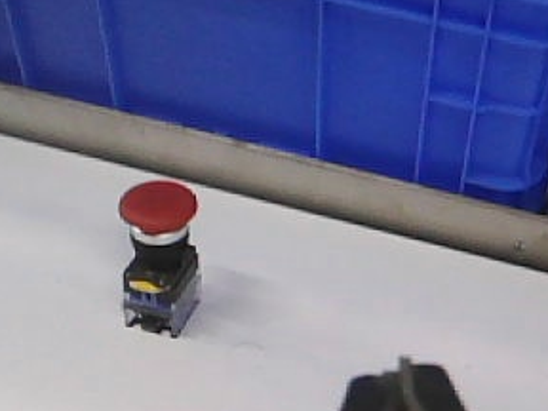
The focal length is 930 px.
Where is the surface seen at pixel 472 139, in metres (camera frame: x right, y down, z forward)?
(0.112, -0.037, 0.515)

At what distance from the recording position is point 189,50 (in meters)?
0.555

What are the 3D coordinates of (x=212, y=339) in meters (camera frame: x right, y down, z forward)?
(-0.031, 0.069, 0.491)

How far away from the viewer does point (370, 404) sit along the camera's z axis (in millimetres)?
103

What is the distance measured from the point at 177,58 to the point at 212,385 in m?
0.202

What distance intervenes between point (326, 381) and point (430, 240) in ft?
0.439

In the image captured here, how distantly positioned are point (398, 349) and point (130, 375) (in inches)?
5.32

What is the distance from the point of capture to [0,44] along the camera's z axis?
0.611m

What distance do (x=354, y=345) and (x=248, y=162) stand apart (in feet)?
0.483

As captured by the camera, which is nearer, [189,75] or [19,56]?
[189,75]

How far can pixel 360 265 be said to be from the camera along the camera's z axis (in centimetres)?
53.7

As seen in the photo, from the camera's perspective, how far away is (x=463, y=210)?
538 mm

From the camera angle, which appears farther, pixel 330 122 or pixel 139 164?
pixel 139 164

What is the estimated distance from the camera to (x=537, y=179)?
0.528 meters

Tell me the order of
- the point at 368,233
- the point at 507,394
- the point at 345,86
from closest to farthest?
1. the point at 507,394
2. the point at 345,86
3. the point at 368,233

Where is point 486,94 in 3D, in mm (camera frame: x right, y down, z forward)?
(114, -60, 490)

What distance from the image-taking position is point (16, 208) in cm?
57.3

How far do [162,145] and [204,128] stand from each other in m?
0.028

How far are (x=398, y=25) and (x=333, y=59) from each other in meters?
0.049

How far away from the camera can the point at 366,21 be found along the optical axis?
1.595ft

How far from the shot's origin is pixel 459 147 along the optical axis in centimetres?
52.3

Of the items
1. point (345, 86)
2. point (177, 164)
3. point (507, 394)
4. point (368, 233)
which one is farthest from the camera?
point (177, 164)

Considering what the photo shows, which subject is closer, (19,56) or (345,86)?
(345,86)
